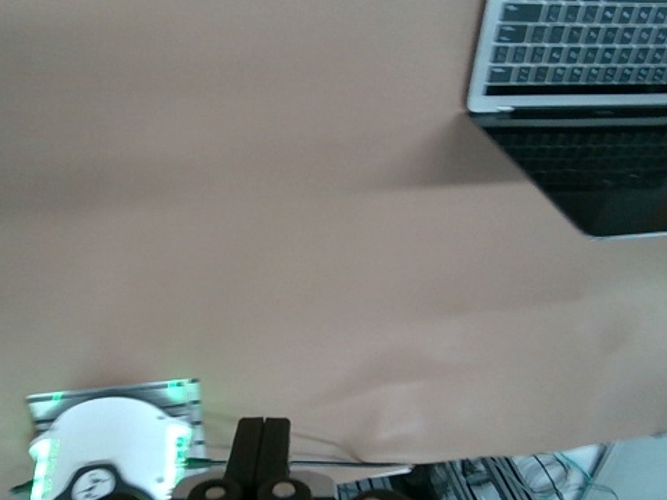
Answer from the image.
The laptop at (606,45) appears at a camera distance of 53 cm.
Relative to the camera, the point at (301,351) is deeper than the point at (474,72) by 15 cm.
In this image, the depth of the point at (529,269) is roughly 67 cm.
